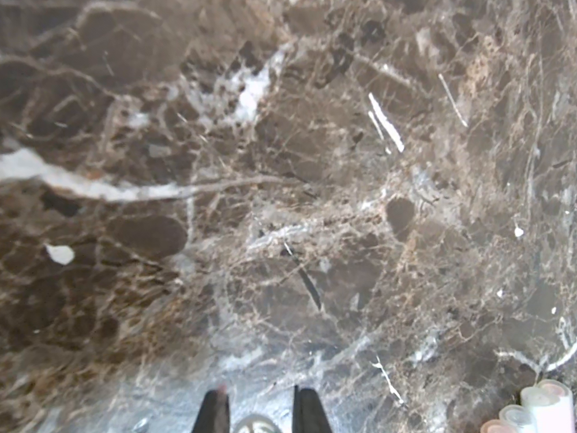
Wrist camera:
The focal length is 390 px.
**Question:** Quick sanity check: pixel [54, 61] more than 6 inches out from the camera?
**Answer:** nope

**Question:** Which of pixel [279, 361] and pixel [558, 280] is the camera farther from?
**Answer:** pixel [558, 280]

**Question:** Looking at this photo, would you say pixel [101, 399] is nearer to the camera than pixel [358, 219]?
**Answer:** yep

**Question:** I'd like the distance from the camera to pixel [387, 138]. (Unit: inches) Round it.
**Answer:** 6 inches

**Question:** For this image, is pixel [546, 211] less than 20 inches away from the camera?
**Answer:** yep

